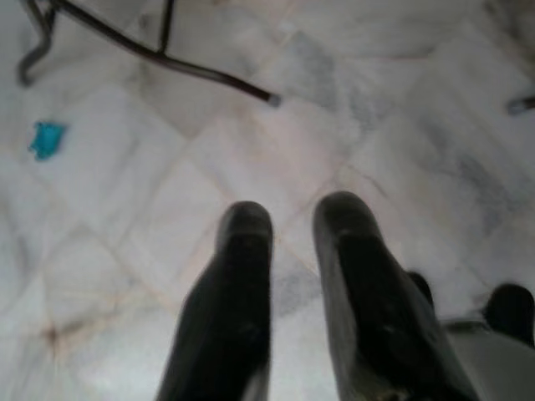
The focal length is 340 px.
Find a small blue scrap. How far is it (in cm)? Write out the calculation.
Pixel: (46, 139)
Endpoints: (41, 160), (52, 122)
Apparent span = √((52 − 41)² + (160 − 122)²) = 40 px
Real span ≈ 9.5 cm
Depth = focal length × real span / apparent span = 340 × 9.5 / 40 = 80.8 cm
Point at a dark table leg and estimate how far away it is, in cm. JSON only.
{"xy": [167, 63], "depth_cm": 58.7}
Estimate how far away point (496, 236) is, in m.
0.58
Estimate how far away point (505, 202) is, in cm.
58.0
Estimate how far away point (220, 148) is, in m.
0.68
